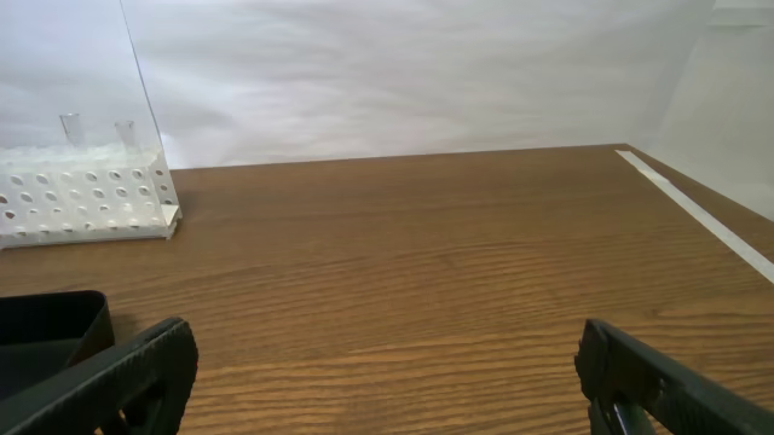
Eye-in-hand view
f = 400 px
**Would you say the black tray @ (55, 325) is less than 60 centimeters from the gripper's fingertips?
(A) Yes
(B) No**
A

